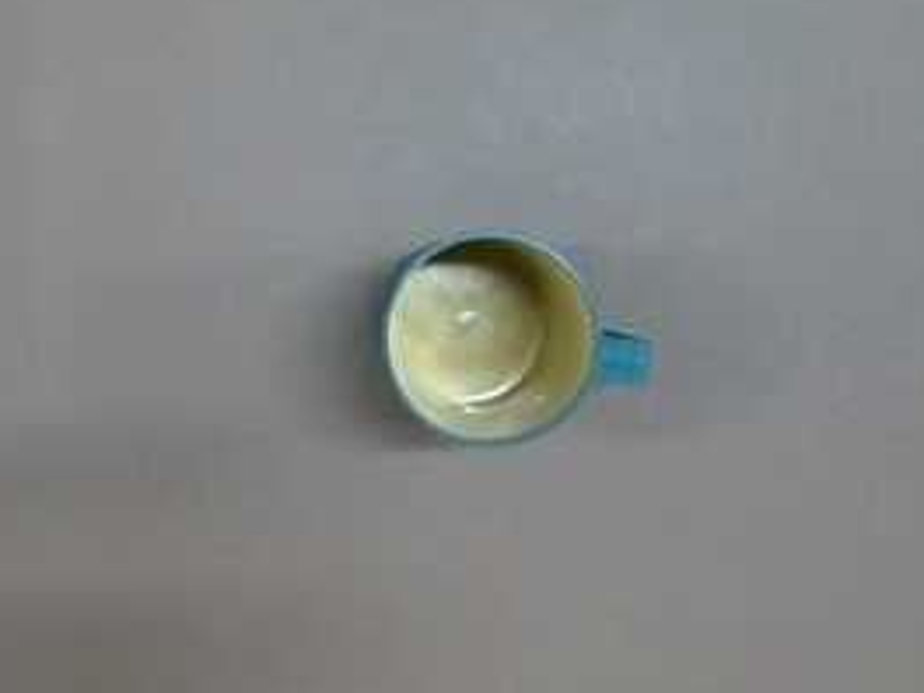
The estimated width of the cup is 0.092 m.
